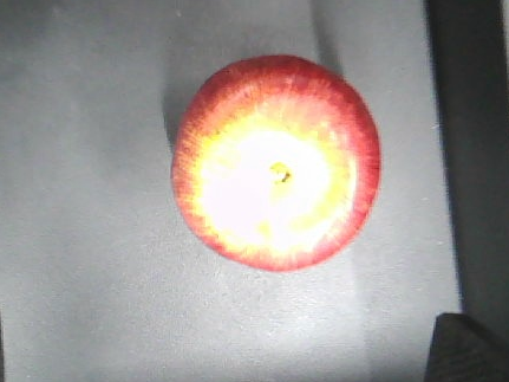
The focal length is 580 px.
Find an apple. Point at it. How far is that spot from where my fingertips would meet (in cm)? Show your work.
Where the fingertips would meet: at (229, 348), depth ≈ 12.0 cm
Apple: at (275, 161), depth ≈ 18.6 cm
Forward = object depth − fingertip depth = 18.6 − 12.0 = 6.6 cm
Right of the fingertips ≈ 1.5 cm
Down from the fingertips ≈ -4.3 cm
Distance = √(forward² + right² + down²) = √(6.6² + 1.5² + (-4.3)²) = 8.0 cm
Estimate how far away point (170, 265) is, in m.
0.28
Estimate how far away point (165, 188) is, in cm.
26.6
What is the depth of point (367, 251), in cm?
26.9
